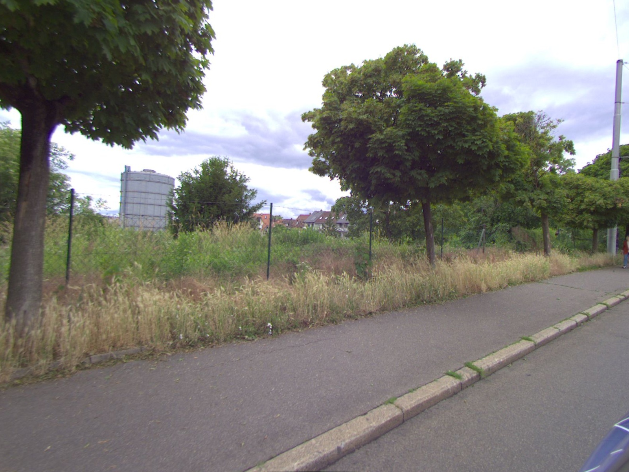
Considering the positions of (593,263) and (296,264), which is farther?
(593,263)

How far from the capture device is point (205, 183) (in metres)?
13.6

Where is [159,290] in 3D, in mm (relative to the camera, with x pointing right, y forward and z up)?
(-2118, 5343, -715)

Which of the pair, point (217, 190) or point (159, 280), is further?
point (217, 190)

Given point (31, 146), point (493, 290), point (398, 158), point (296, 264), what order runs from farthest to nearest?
point (493, 290)
point (398, 158)
point (296, 264)
point (31, 146)

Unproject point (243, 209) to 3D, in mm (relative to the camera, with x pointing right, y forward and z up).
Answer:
(-2594, 14347, 938)

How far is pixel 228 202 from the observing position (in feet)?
44.8

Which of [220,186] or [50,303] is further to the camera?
[220,186]

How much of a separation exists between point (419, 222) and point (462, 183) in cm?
1499

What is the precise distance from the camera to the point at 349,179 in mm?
8920

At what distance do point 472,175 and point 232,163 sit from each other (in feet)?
29.5

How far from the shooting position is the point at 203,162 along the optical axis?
13862 millimetres

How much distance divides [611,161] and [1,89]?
101 feet

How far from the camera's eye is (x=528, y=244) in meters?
14.8

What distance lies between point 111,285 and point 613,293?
11.0m

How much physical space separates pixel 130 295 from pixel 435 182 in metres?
5.47

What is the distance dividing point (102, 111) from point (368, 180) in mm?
5540

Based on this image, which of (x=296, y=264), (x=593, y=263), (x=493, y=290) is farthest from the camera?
(x=593, y=263)

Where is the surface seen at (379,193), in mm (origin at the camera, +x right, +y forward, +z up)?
(1461, 8786, 930)

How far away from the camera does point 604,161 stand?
25.4 meters

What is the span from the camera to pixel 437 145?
23.3 ft

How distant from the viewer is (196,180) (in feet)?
46.1

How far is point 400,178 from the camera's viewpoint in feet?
24.7
